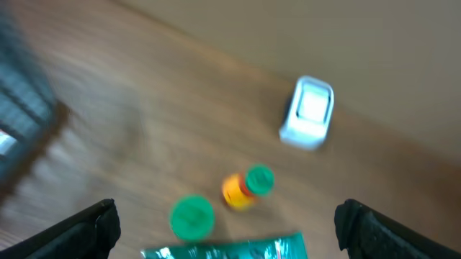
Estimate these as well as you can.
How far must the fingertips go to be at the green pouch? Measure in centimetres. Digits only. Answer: 39.4
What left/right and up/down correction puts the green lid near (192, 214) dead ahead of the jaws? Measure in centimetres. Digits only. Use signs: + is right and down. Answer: -5.8, +19.7
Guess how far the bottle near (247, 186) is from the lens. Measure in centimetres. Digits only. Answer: 32.5
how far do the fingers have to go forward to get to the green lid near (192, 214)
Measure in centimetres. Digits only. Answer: 18.8
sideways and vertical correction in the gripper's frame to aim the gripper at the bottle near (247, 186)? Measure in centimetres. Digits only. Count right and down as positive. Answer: +2.3, +14.2
